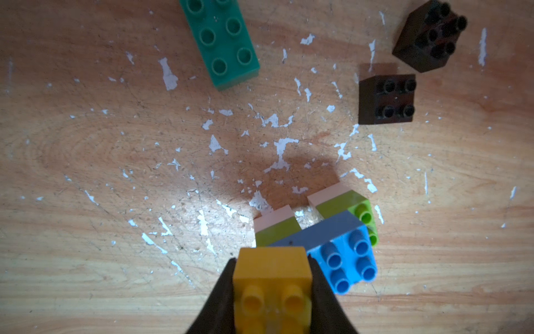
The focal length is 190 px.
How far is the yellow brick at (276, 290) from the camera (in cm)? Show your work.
Physical size: about 3.0 cm
Edges: (234, 290), (311, 290)
Size in pixels = 311 - 234 = 77 px
Depth = focal length * physical size / size in pixels = 190 * 3.0 / 77 = 7.4 cm
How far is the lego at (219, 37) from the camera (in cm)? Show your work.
Physical size: about 3.0 cm
Edges: (197, 46), (245, 27)
Size in pixels = sqrt((245 - 197)^2 + (46 - 27)^2) = 52 px
Depth = focal length * physical size / size in pixels = 190 * 3.0 / 52 = 11.0 cm
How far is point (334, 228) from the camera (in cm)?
10.9
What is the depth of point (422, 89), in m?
0.152
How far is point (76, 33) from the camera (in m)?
0.115
